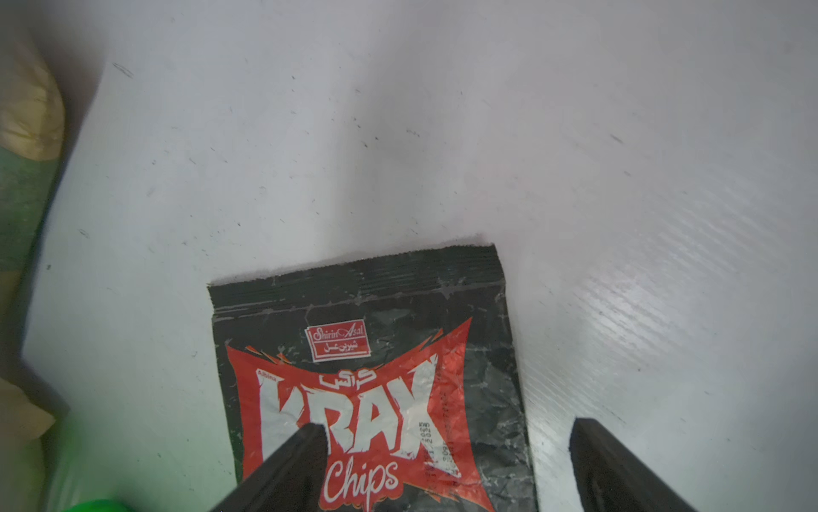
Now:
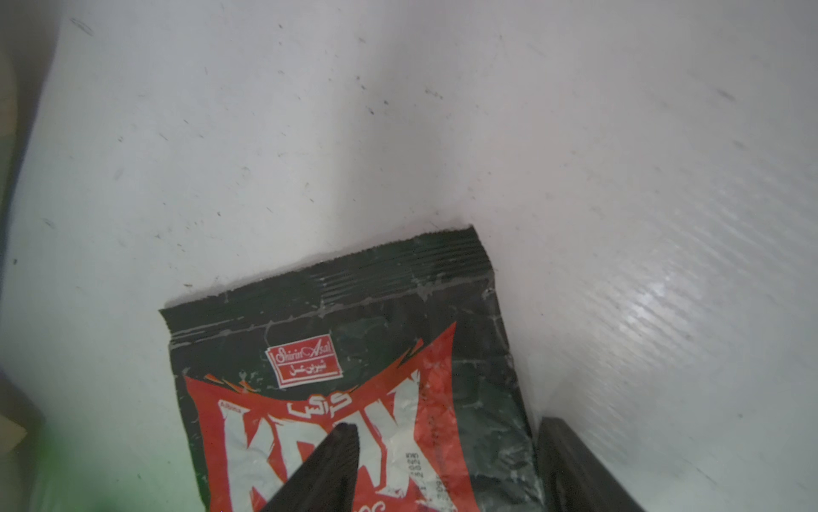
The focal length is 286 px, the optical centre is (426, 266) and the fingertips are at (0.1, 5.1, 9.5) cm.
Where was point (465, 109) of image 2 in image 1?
[436, 145]
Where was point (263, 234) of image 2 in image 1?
[276, 241]
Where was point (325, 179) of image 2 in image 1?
[329, 196]
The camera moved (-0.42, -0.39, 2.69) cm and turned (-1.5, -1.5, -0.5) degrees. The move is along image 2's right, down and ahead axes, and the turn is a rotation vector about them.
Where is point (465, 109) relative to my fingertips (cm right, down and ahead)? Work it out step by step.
Same point in image 1: (436, 145)
Lens distortion: small
With the camera's turn undone = (436, 145) rotated by (1.5, 1.5, 0.5) degrees = (445, 136)
Disparity in y = 136 - 109 = 27 px
Pixels from centre = 136 - 266 = -130 px
Depth = (focal length * move down - pixels from centre * move ahead) / disparity = (286 * (-0.39) - (-130) * 2.69) / 27 = (-111.54 - (-349.7)) / 27 = 238.16 / 27 = 8.8 cm
Right of the camera ≈ 1.2 cm
Down from the camera ≈ -4.5 cm
Offset = (right, down, depth) - fingertips = (1.2, -4.5, 8.8) - (0.1, 5.1, 9.5) = (1.1, -9.6, -0.7) cm
Would the fingertips close on that exact spot? no
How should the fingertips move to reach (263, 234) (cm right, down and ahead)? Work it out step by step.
Same point in image 1: (276, 241)
Lens distortion: small
With the camera's turn undone = (276, 241) rotated by (1.5, 1.5, 0.5) degrees = (285, 233)
Disparity in x = 285 - 263 = 22 px
Pixels from centre = 285 - 426 = -141 px
Depth = (focal length * move right - pixels from centre * move ahead) / disparity = (286 * (-0.42) - (-141) * 2.69) / 22 = (-120.12 - (-379.29)) / 22 = 259.17 / 22 = 11.8 cm
Right of the camera = (x - centre x) * depth / focal length = (263 - 426) * 11.8 / 286 = -6.7 cm
Down from the camera = (y - centre y) * depth / focal length = (234 - 266) * 11.8 / 286 = -1.3 cm
Offset = (right, down, depth) - fingertips = (-6.7, -1.3, 11.8) - (0.1, 5.1, 9.5) = (-6.8, -6.4, 2.3) cm
Would the fingertips close on that exact spot? no
